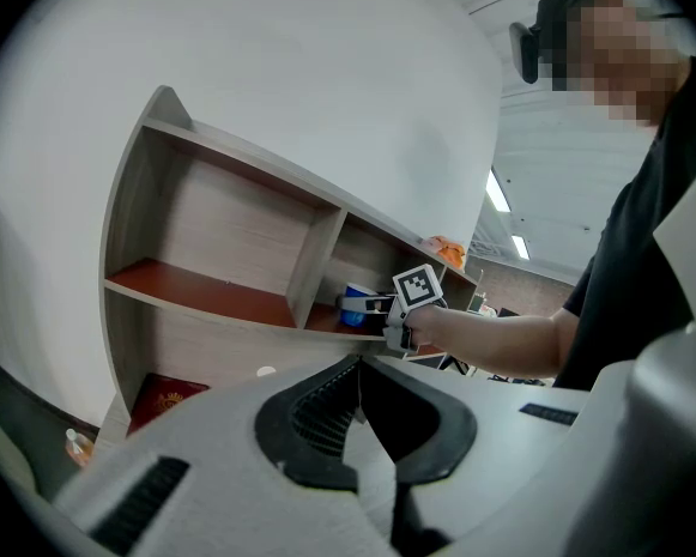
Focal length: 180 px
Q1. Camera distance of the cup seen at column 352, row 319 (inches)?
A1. 14.4

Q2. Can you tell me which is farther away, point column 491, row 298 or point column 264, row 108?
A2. point column 491, row 298

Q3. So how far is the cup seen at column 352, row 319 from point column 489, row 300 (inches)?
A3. 217.9

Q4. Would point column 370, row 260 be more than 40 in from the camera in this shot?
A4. No.

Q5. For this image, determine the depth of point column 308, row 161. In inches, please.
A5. 12.7

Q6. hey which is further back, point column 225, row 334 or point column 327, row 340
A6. point column 327, row 340

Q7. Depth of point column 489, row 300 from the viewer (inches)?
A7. 166.7

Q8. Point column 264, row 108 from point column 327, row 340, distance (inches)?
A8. 22.2

